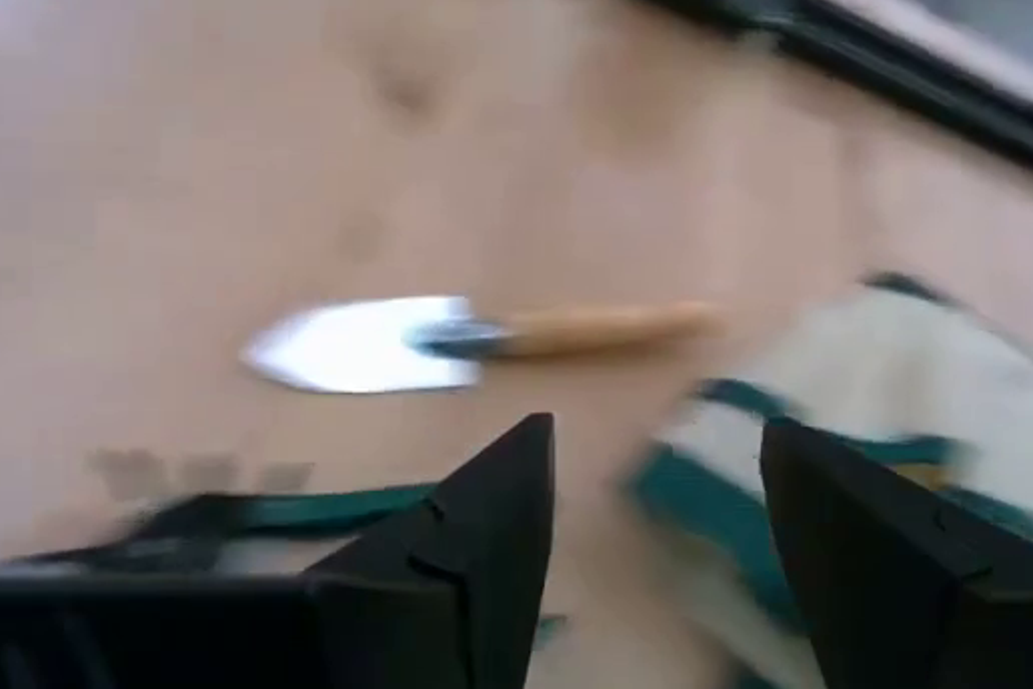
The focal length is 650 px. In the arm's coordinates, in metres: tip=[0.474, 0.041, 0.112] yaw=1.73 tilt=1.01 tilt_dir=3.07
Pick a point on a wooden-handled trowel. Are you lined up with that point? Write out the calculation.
Wooden-handled trowel: at (401, 345)
Where the gripper would land, going straight down: (503, 608)
Error right in the picture ≈ -0.047 m
Error up in the picture ≈ 0.086 m
Picture right, in the arm's axes = (cos(yaw), sin(yaw)) = (cos(1.73), sin(1.73)) = (-0.159, 0.987)
Picture up, in the arm's axes = (-sin(yaw), cos(yaw)) = (-0.987, -0.159)
Move = error right × picture right + error up × picture up = -0.047 × (-0.159, 0.987) + 0.086 × (-0.987, -0.159) = (-0.077, -0.060) m
New position = tip + move = (0.474, 0.041) + (-0.077, -0.060) = (0.397, -0.019) m
Length of the move = √((-0.077)² + (-0.060)²) = 0.098 m
Lined up (within 0.02 m)? 0.098 ≥ 0.02, so no
